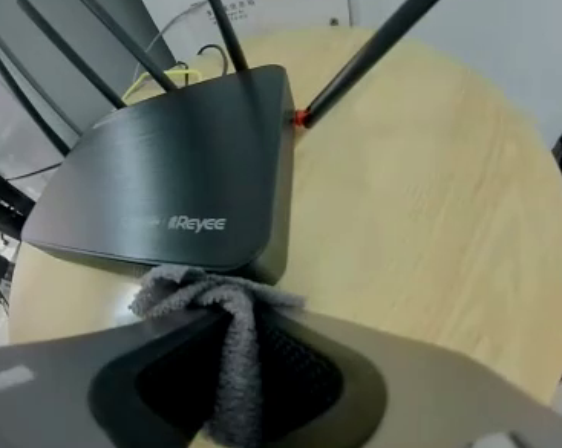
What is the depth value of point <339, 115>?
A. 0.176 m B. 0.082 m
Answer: A.
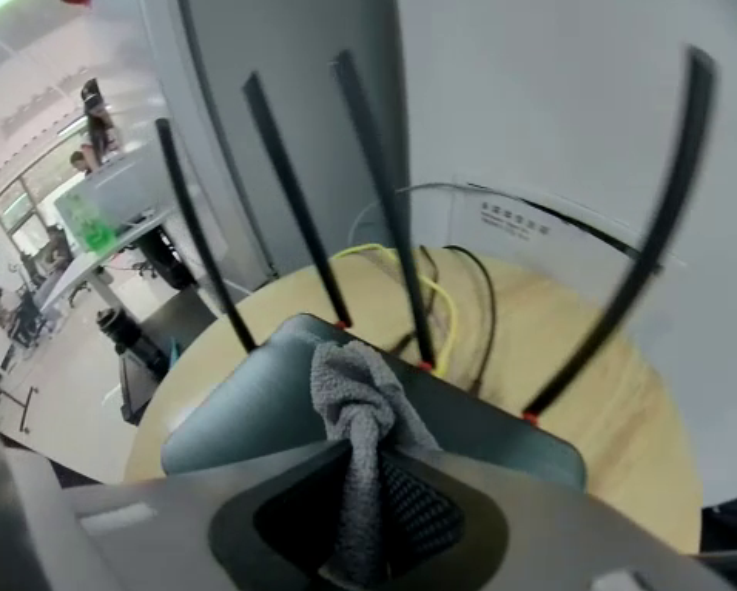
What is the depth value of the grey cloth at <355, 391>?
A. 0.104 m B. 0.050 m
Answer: A.
